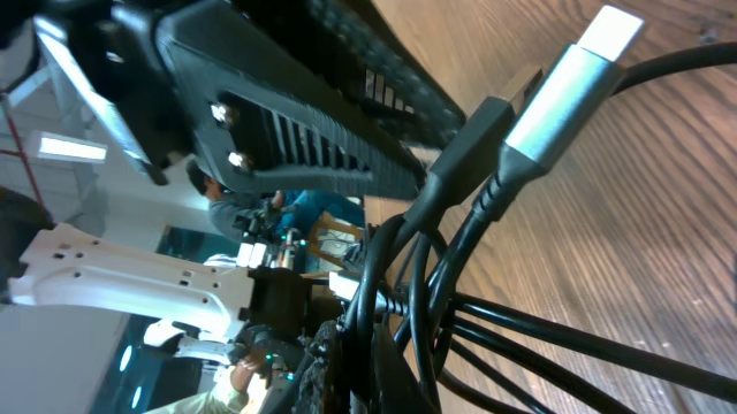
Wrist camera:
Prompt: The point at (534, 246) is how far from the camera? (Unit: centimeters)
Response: 24.2 cm

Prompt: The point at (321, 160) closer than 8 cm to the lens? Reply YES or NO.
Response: NO

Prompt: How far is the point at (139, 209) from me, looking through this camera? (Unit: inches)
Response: 141.0 in

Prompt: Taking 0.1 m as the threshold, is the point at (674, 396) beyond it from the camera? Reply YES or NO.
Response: YES

